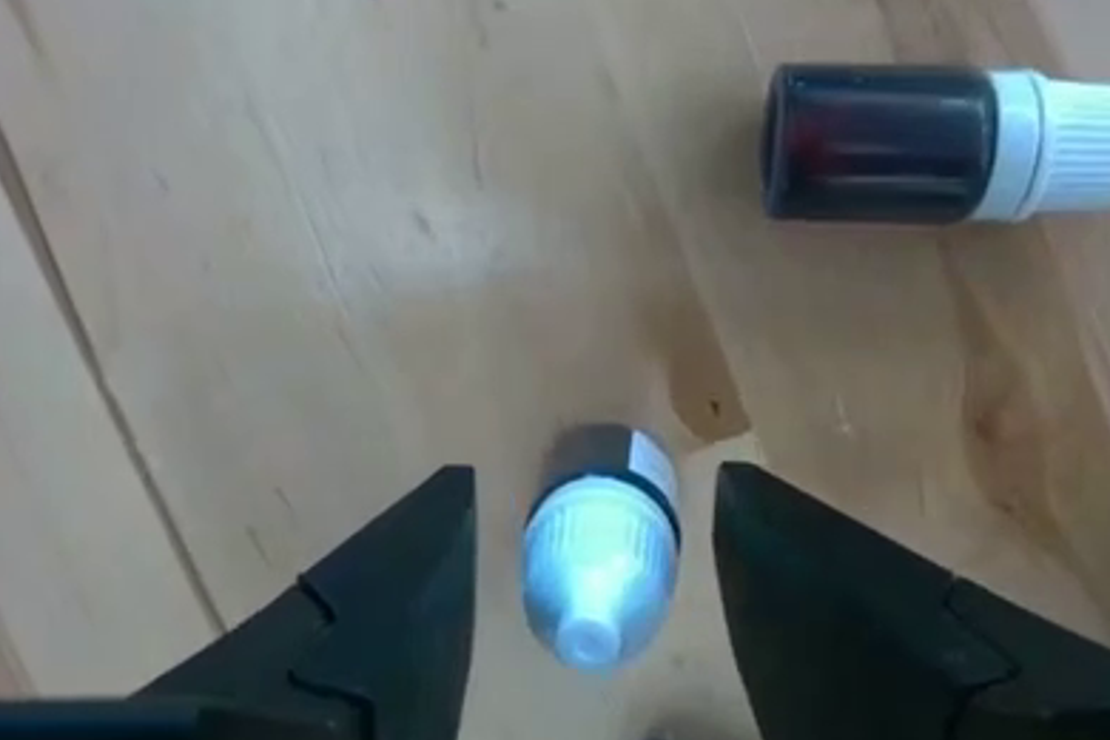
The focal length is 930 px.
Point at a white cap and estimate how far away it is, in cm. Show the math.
Pixel: (1080, 143)
Opposite edges: (1082, 208), (1097, 83)
Span in pixels = √((1097 − 1082)² + (208 − 83)²) = 126 px
Real span ≈ 1.4 cm
Depth = focal length × real span / span in pixels = 930 × 1.4 / 126 = 10.3 cm
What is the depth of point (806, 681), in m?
0.083
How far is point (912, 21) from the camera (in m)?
0.118
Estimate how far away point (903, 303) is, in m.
0.124
